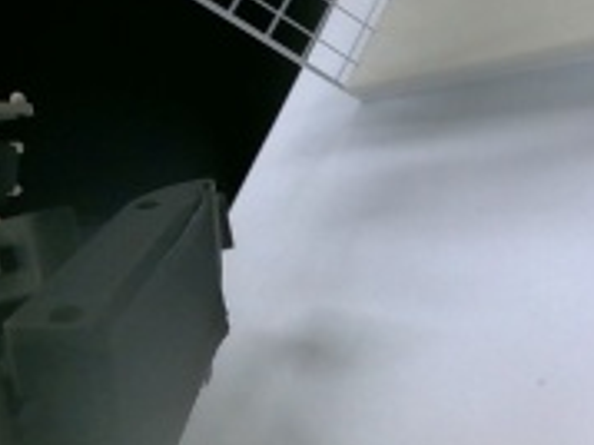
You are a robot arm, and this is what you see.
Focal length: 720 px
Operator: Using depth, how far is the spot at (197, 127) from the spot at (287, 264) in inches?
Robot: roughly 38.3 inches
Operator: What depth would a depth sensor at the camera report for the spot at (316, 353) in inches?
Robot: roughly 13.9 inches
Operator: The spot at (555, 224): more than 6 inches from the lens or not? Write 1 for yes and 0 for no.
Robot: 1
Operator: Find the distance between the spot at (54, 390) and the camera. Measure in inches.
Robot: roughly 2.6 inches
